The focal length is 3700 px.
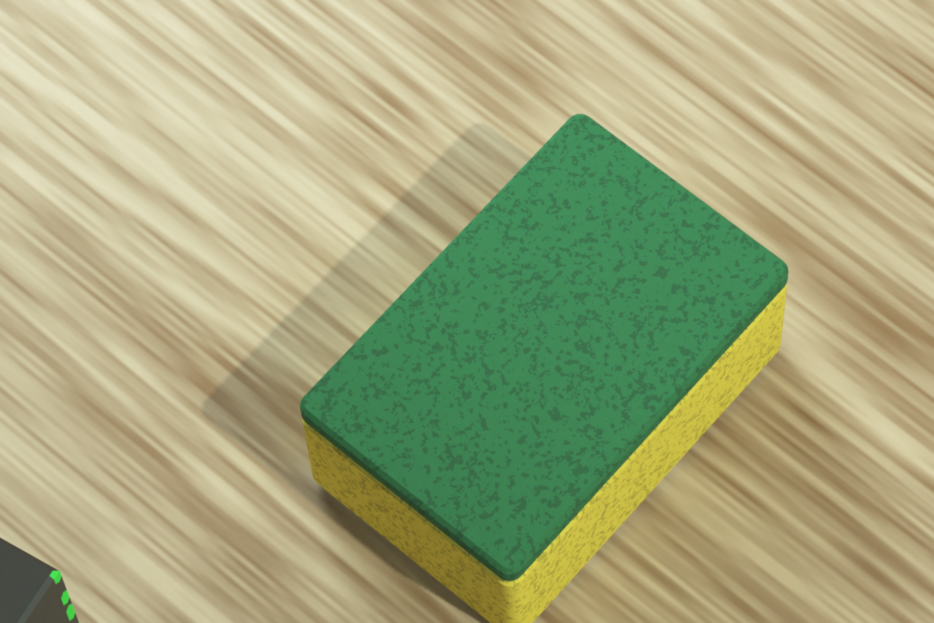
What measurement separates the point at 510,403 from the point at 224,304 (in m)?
0.088

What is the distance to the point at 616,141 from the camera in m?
0.801

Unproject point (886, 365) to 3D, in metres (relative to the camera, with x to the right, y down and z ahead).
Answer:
(0.093, 0.012, 0.821)

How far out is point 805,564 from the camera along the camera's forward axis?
0.802 m

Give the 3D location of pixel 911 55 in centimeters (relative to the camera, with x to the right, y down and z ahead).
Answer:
(10.3, -5.9, 85.4)

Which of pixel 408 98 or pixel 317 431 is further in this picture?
pixel 408 98

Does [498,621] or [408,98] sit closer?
[498,621]

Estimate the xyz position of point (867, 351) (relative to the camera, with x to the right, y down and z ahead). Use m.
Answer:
(0.089, 0.009, 0.823)

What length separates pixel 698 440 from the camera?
81.5cm

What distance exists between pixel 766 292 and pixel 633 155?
43 mm

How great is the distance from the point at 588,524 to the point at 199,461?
0.302 ft

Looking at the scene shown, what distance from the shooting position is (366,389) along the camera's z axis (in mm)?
778

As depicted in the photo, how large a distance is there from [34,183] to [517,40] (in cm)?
11.6

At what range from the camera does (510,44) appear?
33.80 inches

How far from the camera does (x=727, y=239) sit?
790 mm

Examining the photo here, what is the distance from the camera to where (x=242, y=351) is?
828mm

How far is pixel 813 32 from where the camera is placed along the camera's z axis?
0.857 metres

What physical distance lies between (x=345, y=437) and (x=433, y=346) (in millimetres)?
28

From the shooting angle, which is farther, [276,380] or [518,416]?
[276,380]

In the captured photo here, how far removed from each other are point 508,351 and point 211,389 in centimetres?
7.9

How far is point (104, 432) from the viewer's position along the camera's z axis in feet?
2.692
